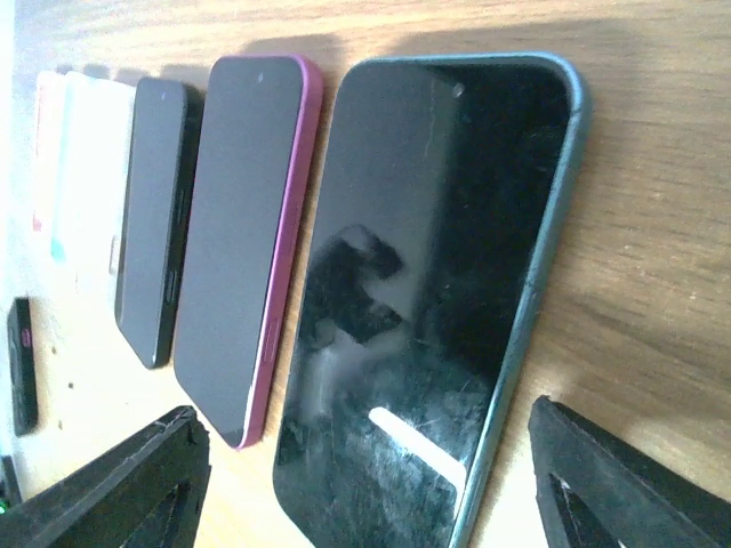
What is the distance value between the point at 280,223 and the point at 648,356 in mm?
109

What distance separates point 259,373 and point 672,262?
0.130 m

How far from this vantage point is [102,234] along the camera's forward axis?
1.000ft

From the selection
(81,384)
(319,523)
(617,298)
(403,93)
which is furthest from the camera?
(81,384)

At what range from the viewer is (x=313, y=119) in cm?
14.2

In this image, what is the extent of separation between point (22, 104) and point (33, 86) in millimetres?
75

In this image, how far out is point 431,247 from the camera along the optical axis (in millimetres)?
106

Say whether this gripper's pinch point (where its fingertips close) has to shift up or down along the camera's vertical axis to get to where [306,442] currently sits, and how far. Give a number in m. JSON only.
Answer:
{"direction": "down", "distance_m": 0.020}

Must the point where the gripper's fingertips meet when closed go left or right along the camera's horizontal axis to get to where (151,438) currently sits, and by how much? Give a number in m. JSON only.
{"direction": "left", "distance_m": 0.037}

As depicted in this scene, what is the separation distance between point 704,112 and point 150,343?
241 mm

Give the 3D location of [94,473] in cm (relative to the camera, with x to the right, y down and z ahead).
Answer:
(-4.0, 2.9, 6.4)

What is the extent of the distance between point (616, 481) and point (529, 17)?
9.4cm

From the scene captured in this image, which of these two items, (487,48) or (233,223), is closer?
(487,48)

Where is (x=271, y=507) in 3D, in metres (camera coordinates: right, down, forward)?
(-0.037, 0.089, 0.170)

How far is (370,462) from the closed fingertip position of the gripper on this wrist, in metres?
0.032

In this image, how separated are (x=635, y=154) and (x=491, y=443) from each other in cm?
6.6

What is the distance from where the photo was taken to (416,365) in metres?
0.110

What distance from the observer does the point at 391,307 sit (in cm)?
11.6

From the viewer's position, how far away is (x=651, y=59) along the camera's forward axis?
0.083 meters

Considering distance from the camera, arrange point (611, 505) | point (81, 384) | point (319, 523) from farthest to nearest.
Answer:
point (81, 384), point (319, 523), point (611, 505)

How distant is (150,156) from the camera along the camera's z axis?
0.229 meters

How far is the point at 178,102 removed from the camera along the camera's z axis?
20.2 centimetres

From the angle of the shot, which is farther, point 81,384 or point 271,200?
point 81,384

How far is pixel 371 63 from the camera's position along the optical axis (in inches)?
4.70

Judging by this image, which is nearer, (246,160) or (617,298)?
(617,298)

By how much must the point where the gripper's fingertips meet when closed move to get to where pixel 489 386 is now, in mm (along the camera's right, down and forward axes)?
(26, -9, 0)

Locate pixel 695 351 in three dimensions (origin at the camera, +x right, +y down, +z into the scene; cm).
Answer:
(5.8, 1.3, 7.8)
